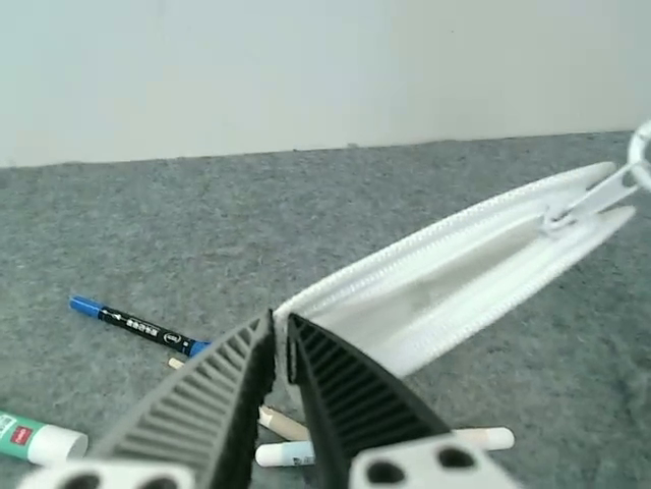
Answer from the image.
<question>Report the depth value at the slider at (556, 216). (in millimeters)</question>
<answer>164 millimeters</answer>
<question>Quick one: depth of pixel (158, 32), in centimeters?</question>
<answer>42.4 centimeters</answer>
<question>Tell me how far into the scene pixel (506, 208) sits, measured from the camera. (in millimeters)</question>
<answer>159 millimeters</answer>
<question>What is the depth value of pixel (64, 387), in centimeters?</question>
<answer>29.7 centimeters</answer>
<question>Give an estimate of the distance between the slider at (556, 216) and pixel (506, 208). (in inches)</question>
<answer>0.8 inches</answer>
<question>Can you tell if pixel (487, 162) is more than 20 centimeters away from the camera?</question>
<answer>yes</answer>
